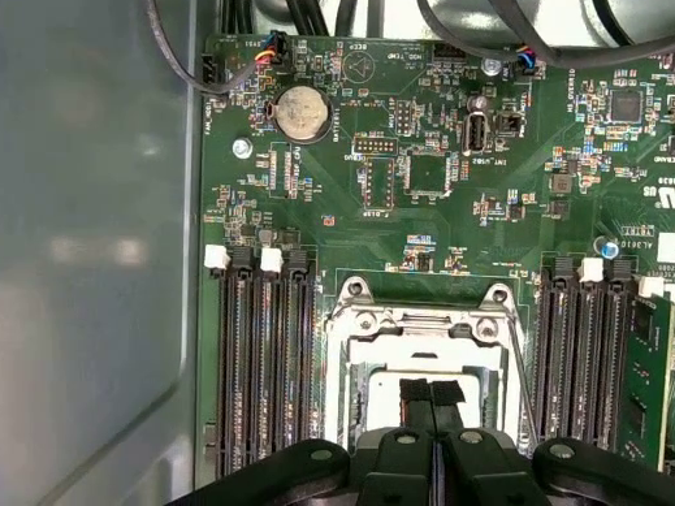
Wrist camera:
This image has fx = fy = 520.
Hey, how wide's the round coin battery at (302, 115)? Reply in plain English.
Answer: The round coin battery at (302, 115) is approximately 2.1 cm in width.
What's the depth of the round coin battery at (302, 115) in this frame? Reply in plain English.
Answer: Relative to the camera, the round coin battery at (302, 115) sits at a depth of 19.3 cm.
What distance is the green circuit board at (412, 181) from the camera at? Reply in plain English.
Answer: Measured from the camera, the green circuit board at (412, 181) is 19.9 cm away.
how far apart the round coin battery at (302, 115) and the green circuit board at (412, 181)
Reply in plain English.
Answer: From the round coin battery at (302, 115) to the green circuit board at (412, 181) it is 4.9 cm.
